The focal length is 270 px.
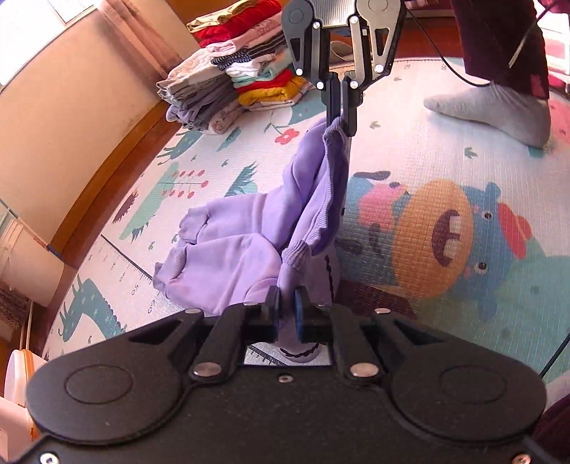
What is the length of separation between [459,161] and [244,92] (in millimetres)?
607

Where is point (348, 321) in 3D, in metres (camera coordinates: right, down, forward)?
(0.022, 0.032, 0.089)

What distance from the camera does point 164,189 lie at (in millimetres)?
750

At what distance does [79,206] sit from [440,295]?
1761mm

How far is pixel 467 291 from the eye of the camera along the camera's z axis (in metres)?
0.236

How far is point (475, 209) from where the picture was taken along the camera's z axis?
280 millimetres

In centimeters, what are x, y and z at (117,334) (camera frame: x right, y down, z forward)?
(-37.5, 23.1, 46.8)

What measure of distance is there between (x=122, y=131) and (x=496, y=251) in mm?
1863

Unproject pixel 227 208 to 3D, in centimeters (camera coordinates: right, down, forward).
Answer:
(-10.0, -3.8, 45.0)

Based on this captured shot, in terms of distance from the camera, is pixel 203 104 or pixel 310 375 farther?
pixel 203 104

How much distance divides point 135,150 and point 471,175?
1664mm

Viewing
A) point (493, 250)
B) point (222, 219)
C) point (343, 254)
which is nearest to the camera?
point (493, 250)

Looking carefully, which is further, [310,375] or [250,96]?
[250,96]

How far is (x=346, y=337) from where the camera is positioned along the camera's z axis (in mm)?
76

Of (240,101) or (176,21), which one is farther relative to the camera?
(176,21)

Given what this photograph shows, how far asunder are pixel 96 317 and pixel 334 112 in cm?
73.3

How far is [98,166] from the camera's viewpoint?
1.321m

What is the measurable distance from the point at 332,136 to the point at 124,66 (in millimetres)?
1827

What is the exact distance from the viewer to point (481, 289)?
0.746 ft

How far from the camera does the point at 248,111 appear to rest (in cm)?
78.1

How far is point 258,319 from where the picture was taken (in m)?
0.102

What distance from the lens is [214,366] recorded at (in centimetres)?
6.0

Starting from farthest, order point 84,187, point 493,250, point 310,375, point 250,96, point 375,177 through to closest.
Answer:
point 84,187 > point 250,96 > point 375,177 > point 493,250 > point 310,375
